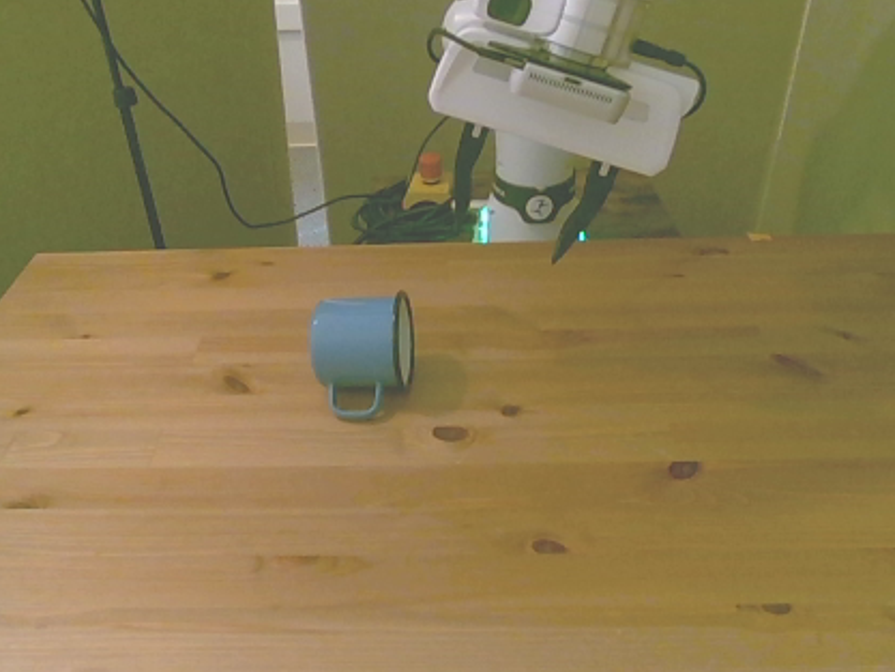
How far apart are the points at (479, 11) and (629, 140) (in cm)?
15.5
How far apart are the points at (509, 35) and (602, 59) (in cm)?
7.1
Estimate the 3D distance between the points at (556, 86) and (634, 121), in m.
0.066
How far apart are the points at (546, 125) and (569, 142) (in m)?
0.023
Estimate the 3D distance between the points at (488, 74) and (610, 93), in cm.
9.6
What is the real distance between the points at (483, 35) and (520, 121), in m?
0.073
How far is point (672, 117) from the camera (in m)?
0.654
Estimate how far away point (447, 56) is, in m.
0.654
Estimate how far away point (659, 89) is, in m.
0.647
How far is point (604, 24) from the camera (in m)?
0.610
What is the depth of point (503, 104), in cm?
66.7
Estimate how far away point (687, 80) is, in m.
0.655
